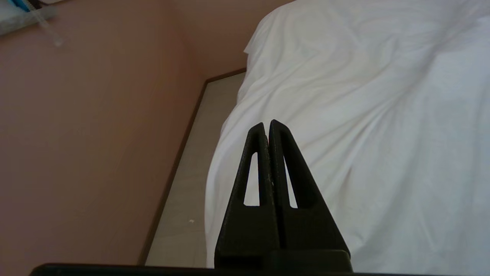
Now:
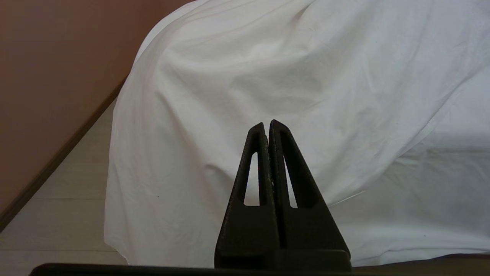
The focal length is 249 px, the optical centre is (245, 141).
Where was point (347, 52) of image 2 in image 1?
[403, 212]
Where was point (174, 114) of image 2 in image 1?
out of view
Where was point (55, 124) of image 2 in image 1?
[144, 210]
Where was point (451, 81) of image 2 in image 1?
out of view
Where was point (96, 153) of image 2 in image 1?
[180, 226]
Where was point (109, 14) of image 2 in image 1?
[160, 95]
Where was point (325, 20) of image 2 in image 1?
[375, 189]
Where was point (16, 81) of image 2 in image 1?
[112, 189]
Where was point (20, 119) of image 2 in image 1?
[121, 218]
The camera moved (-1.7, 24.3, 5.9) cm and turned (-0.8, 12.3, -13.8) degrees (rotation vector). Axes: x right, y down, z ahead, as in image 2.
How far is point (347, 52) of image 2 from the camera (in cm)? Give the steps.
Match in image 1: (403, 212)
Lens distortion: small
With the camera's turn undone = (403, 212) rotated by (0.8, -12.3, 13.8) degrees = (318, 228)
Disparity in y = 228 - 52 = 176 px
Pixels from centre = 228 - 141 = 87 px
Depth = (focal length * move down - pixels from centre * move ahead) / disparity = (249 * 24.3 - 87 * 5.9) / 176 = (6050.7 - 513.3) / 176 = 5537.4 / 176 = 31.5 cm
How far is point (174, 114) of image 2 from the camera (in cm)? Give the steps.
Match in image 1: out of view, so can't triangulate
Estimated depth ≈ 25.9 cm
